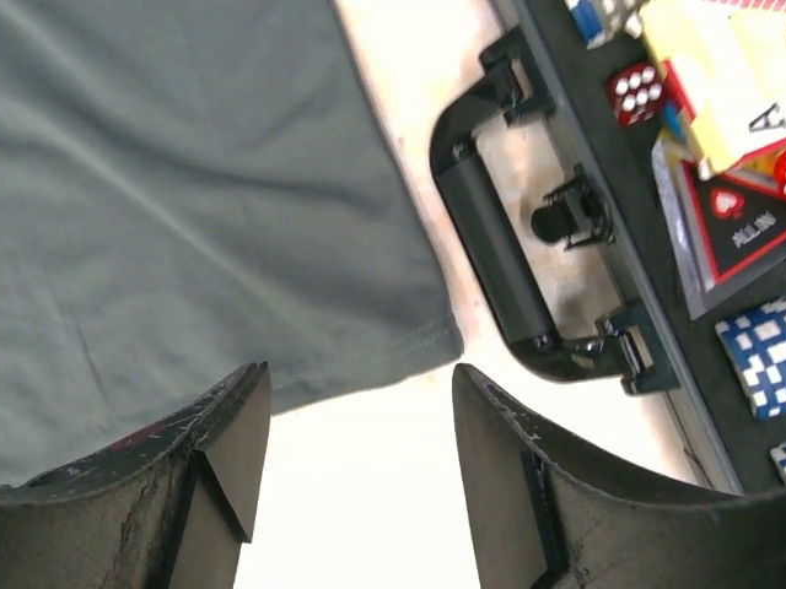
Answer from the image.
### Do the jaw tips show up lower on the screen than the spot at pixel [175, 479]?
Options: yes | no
no

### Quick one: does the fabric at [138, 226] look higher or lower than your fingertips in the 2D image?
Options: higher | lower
higher

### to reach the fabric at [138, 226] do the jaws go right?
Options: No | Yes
No

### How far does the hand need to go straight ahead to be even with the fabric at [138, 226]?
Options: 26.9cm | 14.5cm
14.5cm

